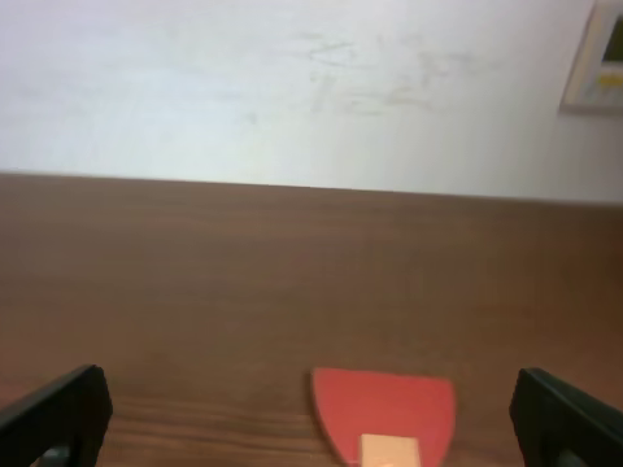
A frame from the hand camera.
How far forward is the orange scraper, measured from the fingertips along where the gripper points in centimeters? Answer in JSON.
Answer: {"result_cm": 13.0}
The orange scraper is on the left or the right of the end effector? Answer in JSON.
Answer: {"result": "right"}
Where is the orange scraper vertically relative to where my hand is pointing, in the wrist camera image in centimeters? Answer in JSON. Use signs: + is down.
Answer: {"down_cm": 15.1}
